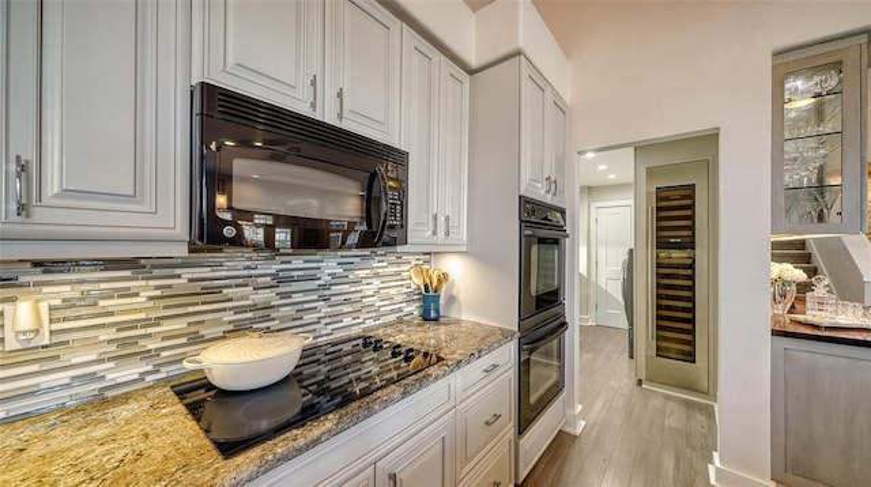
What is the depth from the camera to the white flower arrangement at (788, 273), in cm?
205.3
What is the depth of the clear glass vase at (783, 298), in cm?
208.0
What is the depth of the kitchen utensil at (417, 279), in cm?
196.3
